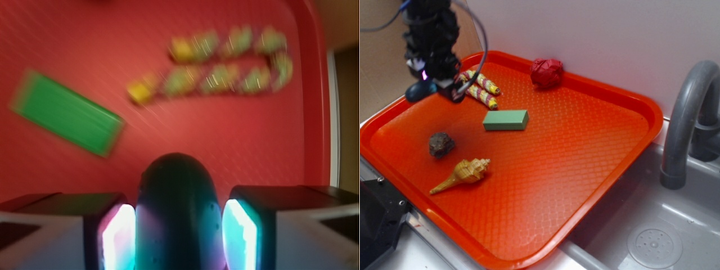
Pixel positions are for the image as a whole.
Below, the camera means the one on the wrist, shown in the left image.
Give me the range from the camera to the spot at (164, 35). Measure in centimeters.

About 12.4 centimeters.

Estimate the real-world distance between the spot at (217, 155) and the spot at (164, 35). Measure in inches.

3.6 inches or so.

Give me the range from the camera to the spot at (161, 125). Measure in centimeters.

The spot at (161, 125) sits about 12.7 centimeters away.

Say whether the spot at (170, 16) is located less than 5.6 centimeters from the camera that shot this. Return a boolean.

False

